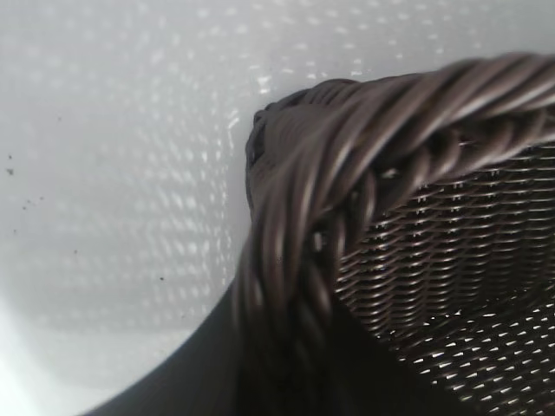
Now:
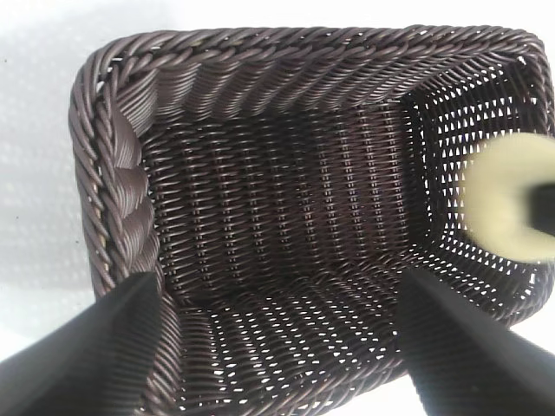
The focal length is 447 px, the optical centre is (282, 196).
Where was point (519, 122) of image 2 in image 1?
out of view
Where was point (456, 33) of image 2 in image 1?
out of view
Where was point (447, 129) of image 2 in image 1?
out of view
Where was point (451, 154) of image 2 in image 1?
out of view
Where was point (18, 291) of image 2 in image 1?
[79, 333]
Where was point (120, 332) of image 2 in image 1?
on the gripper
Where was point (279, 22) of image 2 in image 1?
out of view
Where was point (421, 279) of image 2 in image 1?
on the gripper
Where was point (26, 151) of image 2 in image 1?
[83, 145]
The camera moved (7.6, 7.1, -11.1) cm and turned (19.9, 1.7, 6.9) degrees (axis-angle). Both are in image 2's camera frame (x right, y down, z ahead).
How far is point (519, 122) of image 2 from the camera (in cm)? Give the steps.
In image 1: out of view, so can't triangulate
Depth by eye ≈ 30.2 cm
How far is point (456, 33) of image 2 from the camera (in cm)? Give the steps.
In image 1: out of view, so can't triangulate
Depth by eye ≈ 25.4 cm
